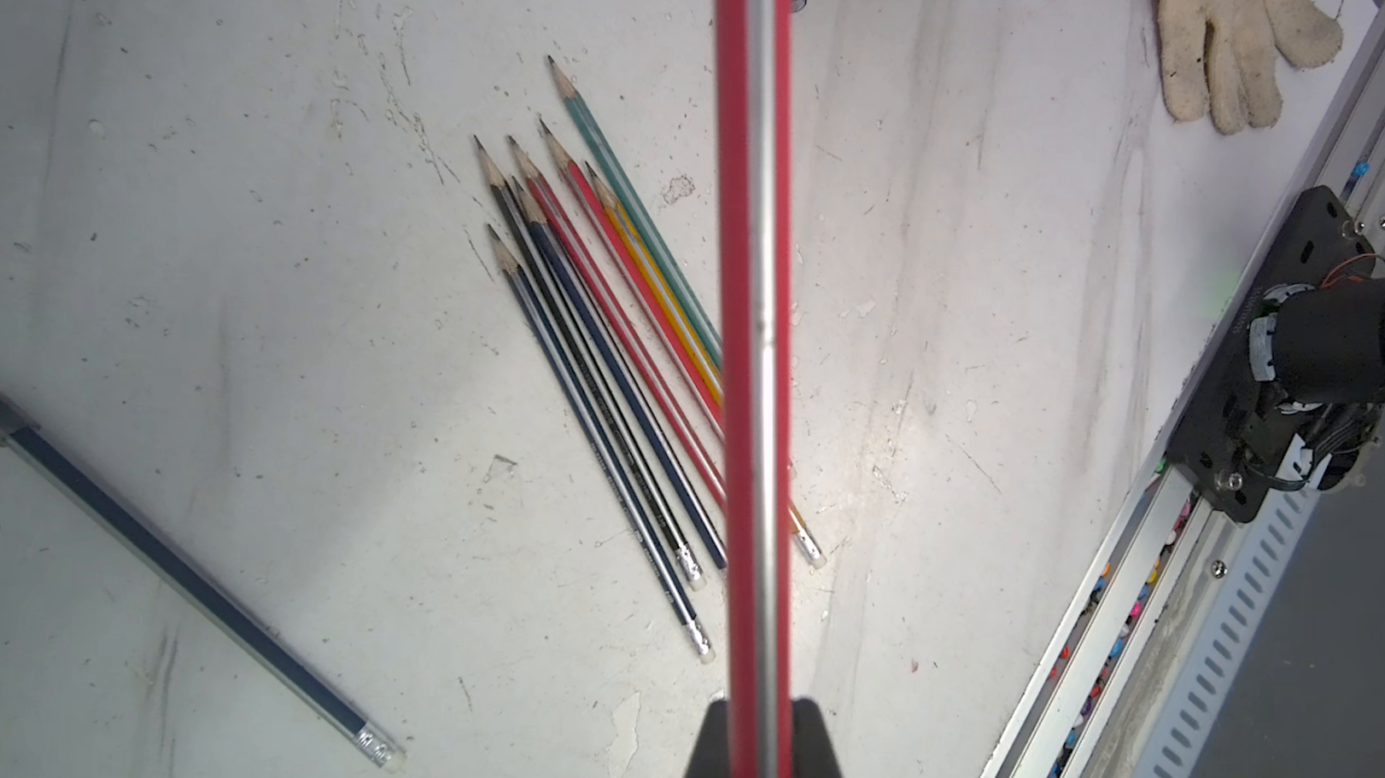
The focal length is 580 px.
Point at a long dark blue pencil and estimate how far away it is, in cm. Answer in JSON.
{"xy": [540, 321], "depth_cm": 22.5}
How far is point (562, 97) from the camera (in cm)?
23.2
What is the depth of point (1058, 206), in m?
0.307
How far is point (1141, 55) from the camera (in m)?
0.326
